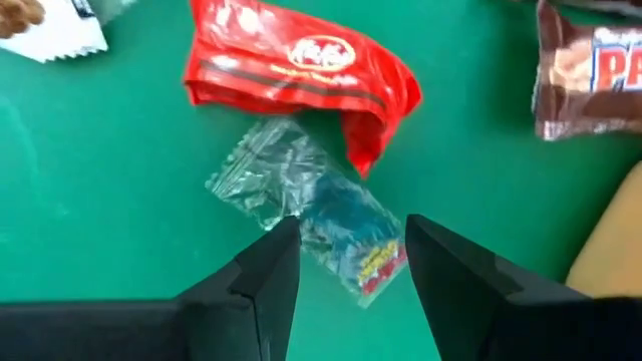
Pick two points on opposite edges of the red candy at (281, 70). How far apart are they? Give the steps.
True span ≈ 6.7 cm
Endpoints: (195, 34), (399, 121)
Apparent span = sqrt((399 - 195)^2 + (121 - 34)^2) = 222 px
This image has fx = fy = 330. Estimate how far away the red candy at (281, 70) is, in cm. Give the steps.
Distance from the camera = focal length * true span / apparent span = 330 * 6.7 / 222 = 10.0 cm
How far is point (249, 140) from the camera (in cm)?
11.4
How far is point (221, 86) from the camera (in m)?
0.095
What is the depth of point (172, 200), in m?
0.115
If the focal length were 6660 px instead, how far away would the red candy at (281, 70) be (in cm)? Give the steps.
Distance from the camera = focal length * true span / apparent span = 6660 * 6.7 / 222 = 201.0 cm
